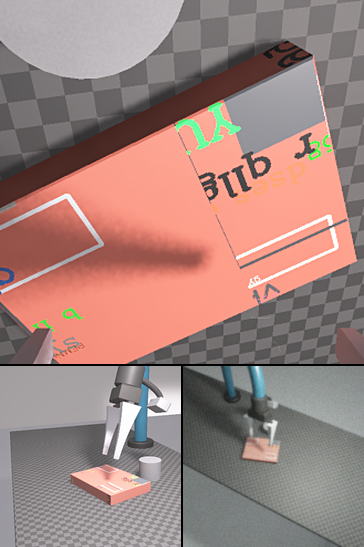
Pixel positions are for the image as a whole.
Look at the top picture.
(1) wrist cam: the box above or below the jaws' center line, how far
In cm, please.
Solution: Up 3.0 centimetres
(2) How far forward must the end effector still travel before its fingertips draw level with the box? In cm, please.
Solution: About 4.1 centimetres
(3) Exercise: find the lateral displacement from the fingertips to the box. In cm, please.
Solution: Left 1.0 centimetres
